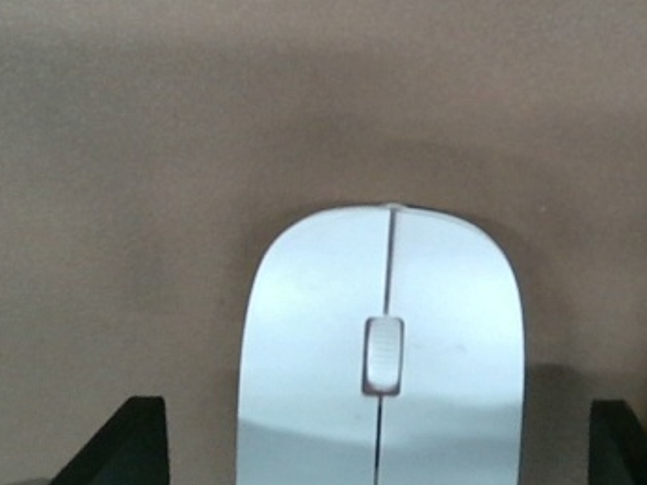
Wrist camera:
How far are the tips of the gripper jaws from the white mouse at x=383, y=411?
33 mm
